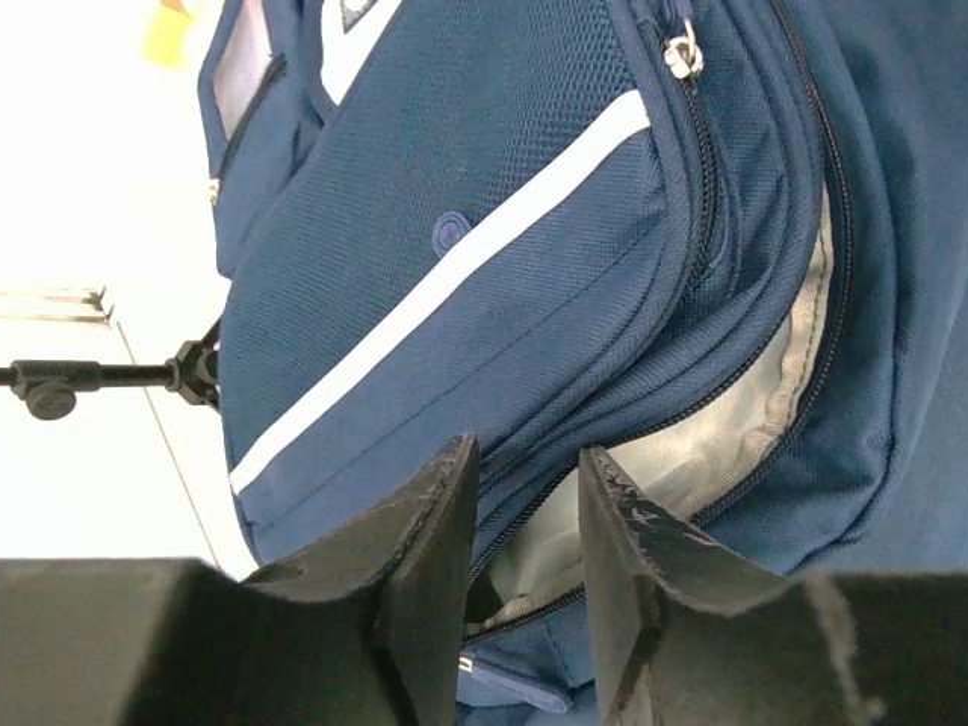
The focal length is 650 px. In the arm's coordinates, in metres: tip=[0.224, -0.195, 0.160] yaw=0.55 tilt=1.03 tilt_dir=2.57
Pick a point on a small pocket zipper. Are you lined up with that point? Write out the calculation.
Small pocket zipper: at (276, 68)
Spot straight below the gripper: (526, 451)
Gap right in the picture ~ -0.168 m
Gap up in the picture ~ 0.152 m
Picture right, in the arm's axes = (cos(yaw), sin(yaw)) = (cos(0.55), sin(0.55)) = (0.853, 0.523)
Picture up, in the arm's axes = (-sin(yaw), cos(yaw)) = (-0.523, 0.853)
Move = gap right * picture right + gap up * picture up = -0.168 * (0.853, 0.523) + 0.152 * (-0.523, 0.853) = (-0.223, 0.042) m
New position = tip + move = (0.224, -0.195) + (-0.223, 0.042) = (0.001, -0.153) m
Length of the move = sqrt((-0.223)**2 + 0.042**2) = 0.227 m
Lined up (within 0.02 m)? 0.227 >= 0.02, so no
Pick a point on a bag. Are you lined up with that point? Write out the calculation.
Bag: at (614, 223)
Spot straight below the gripper: (526, 451)
Gap right in the picture ~ 0.019 m
Gap up in the picture ~ 0.052 m
Picture right, in the arm's axes = (cos(yaw), sin(yaw)) = (cos(0.55), sin(0.55)) = (0.853, 0.523)
Picture up, in the arm's axes = (-sin(yaw), cos(yaw)) = (-0.523, 0.853)
Move = gap right * picture right + gap up * picture up = 0.019 * (0.853, 0.523) + 0.052 * (-0.523, 0.853) = (-0.011, 0.054) m
New position = tip + move = (0.224, -0.195) + (-0.011, 0.054) = (0.213, -0.141) m
Length of the move = sqrt((-0.011)**2 + 0.054**2) = 0.055 m
Lined up (within 0.02 m)? 0.055 >= 0.02, so no
